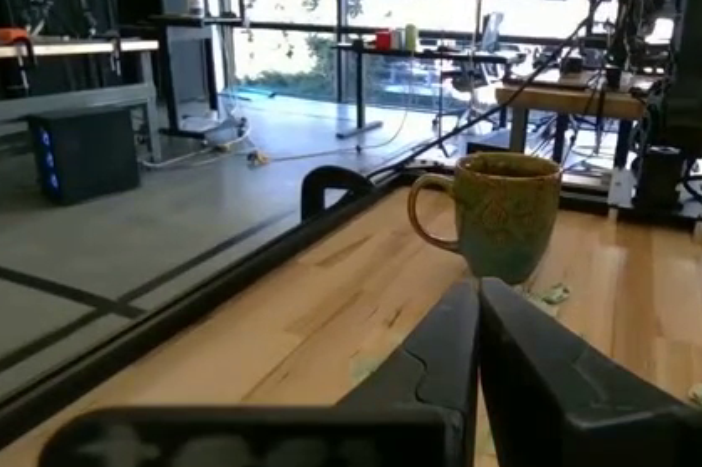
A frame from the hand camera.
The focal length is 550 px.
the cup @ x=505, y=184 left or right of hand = right
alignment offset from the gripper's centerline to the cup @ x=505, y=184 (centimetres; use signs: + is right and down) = (5, 9)
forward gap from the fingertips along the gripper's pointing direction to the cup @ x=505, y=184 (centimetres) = 37
